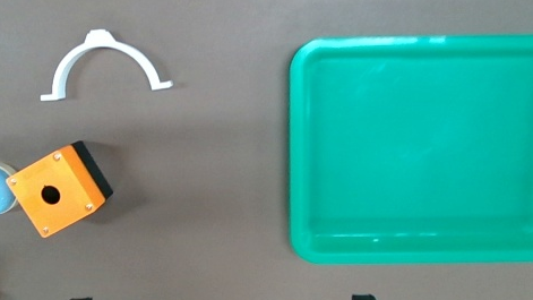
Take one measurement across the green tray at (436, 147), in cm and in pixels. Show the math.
True size: about 26.5 cm
Opposite edges: (441, 36), (441, 262)
Size in pixels = 262 - 36 = 226 px
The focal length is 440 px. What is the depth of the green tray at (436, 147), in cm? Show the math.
Distance = focal length * true size / size in pixels = 440 * 26.5 / 226 = 51.6 cm
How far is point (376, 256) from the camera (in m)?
0.524
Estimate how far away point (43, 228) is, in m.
0.484
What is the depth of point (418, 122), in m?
0.517
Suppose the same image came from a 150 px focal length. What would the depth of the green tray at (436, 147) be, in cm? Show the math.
Distance = focal length * true size / size in pixels = 150 * 26.5 / 226 = 17.6 cm
